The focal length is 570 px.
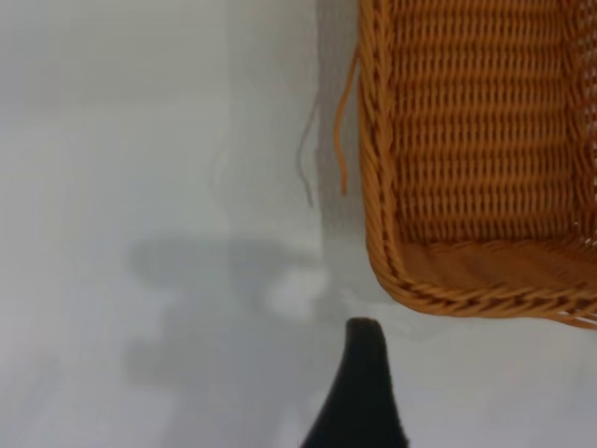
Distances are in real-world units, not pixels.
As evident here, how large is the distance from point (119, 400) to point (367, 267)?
0.592 ft

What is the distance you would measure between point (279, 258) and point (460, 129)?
0.152 metres

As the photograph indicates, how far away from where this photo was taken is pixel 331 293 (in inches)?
15.08

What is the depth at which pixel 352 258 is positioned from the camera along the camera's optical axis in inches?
15.22

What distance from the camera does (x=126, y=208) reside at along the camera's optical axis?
1.225 ft

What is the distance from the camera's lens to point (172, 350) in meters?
0.369

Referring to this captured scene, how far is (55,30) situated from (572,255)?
0.367 metres

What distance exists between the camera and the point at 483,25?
39.7 centimetres

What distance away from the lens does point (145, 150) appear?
1.239 ft

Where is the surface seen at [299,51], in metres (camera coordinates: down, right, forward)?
(-0.124, -0.003, 0.396)

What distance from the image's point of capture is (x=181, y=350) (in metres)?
0.369

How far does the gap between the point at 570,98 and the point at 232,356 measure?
11.35 inches

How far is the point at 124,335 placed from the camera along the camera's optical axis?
0.366 m

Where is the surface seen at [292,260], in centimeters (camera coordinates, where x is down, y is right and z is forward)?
(2.0, -0.8, 38.2)

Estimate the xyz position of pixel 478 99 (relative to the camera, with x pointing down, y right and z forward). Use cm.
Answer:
(-9.1, 12.0, 39.6)

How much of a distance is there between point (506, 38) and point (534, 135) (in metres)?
0.070

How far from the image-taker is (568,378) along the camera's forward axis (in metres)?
0.395

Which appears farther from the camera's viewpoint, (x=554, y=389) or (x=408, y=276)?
(x=554, y=389)

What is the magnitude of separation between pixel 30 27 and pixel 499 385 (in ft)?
1.285
